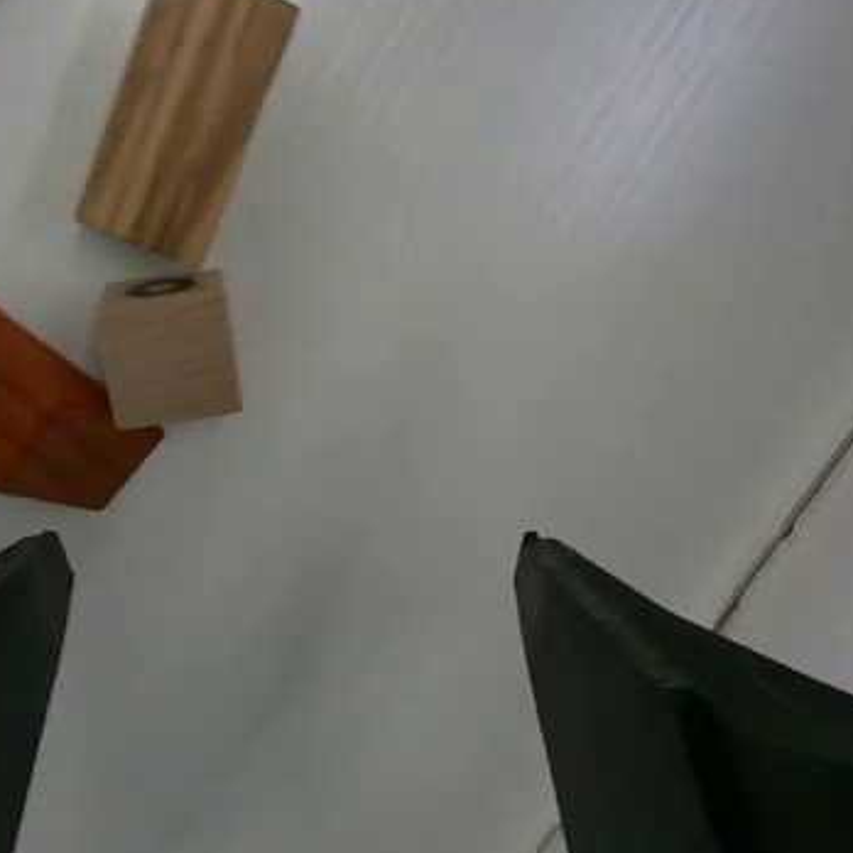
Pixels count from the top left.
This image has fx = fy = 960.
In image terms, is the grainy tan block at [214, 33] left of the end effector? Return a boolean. true
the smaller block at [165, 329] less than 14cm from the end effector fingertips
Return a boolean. true
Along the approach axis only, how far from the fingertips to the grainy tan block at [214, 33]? about 0.111m
